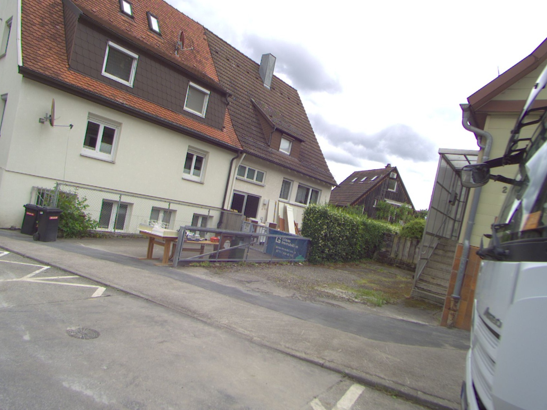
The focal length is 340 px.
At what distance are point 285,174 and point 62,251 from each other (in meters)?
13.8

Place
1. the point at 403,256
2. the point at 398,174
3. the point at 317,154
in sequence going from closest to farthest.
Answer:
the point at 403,256 → the point at 317,154 → the point at 398,174

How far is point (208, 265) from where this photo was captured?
28.7 feet

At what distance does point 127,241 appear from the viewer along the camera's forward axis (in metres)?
10.6

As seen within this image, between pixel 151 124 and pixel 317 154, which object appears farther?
pixel 317 154

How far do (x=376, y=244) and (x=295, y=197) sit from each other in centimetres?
628

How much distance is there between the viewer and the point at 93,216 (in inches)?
484

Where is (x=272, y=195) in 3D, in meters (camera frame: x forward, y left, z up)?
(19.76, 0.07, 0.51)

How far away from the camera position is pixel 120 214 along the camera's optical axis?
11.1m

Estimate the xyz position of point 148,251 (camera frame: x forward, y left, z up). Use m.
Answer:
(8.52, 3.20, -1.16)

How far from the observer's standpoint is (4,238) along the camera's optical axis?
8864mm

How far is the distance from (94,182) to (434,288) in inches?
459

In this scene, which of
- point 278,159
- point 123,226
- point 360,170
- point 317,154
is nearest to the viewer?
point 123,226

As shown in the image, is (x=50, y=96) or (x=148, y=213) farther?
(x=148, y=213)

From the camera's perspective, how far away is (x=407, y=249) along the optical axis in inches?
651

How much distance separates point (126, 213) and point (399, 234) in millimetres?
13958

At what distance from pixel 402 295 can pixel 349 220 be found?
519 cm

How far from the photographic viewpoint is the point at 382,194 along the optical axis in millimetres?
37676

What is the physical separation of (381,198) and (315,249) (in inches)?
1063

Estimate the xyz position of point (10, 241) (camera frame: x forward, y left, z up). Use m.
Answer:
(8.61, 6.87, -0.91)

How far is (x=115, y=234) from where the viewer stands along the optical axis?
11.0 metres

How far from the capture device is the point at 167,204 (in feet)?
47.8

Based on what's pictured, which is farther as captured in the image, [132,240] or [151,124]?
[151,124]
